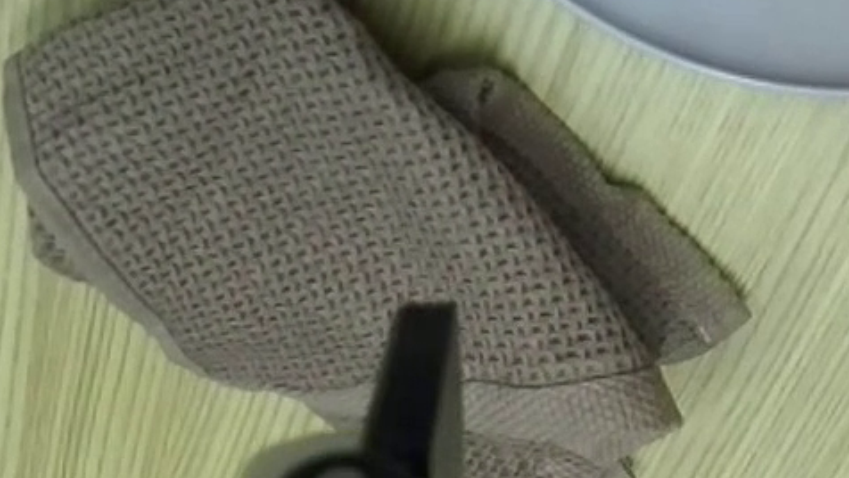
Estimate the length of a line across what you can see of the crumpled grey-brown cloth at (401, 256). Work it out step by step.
True span ≈ 20.3 cm
Edges: (51, 32), (673, 430)
Span in the image = √((673 - 51)² + (430 - 32)²) = 738 px
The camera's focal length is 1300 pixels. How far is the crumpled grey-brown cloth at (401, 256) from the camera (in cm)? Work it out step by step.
Depth = focal length × true span / span in the image = 1300 × 20.3 / 738 = 35.8 cm
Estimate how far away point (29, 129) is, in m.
0.353
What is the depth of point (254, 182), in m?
0.356
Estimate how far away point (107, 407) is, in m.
0.453
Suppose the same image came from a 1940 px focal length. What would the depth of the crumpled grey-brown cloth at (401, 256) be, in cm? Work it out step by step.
Depth = focal length × true span / span in the image = 1940 × 20.3 / 738 = 53.4 cm
